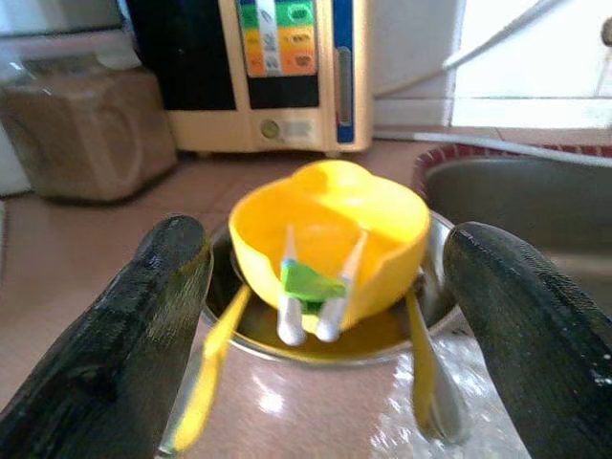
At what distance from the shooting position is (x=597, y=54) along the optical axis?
443 millimetres

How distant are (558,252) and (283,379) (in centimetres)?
42.4

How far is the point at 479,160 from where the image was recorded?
44.1cm

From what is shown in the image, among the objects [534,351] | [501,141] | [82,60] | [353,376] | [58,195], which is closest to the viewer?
[534,351]

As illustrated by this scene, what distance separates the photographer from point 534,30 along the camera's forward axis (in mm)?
445

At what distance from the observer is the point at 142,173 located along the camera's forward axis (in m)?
0.361

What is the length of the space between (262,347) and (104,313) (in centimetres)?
11.4

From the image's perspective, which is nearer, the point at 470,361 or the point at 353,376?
the point at 470,361

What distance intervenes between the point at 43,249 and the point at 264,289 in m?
0.224

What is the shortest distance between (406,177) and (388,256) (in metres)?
0.232

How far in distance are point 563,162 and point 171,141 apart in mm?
421

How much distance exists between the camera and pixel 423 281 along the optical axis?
0.730ft

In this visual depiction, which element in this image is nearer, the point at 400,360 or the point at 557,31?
the point at 400,360

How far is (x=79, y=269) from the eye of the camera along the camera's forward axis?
27.9 cm

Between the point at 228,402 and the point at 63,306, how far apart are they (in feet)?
0.453

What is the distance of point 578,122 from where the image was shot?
48.0cm

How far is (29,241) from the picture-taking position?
314 mm

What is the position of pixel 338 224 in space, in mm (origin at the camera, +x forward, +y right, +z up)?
(268, 19, 3)

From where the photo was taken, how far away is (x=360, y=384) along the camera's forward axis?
0.184 metres

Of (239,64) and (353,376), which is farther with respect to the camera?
(239,64)

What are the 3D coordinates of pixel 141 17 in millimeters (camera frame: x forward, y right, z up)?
(364, -161, 201)

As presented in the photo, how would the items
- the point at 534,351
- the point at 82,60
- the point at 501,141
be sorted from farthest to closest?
the point at 501,141 → the point at 82,60 → the point at 534,351

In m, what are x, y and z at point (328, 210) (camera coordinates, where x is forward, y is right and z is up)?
(0.270, 0.012, 0.013)
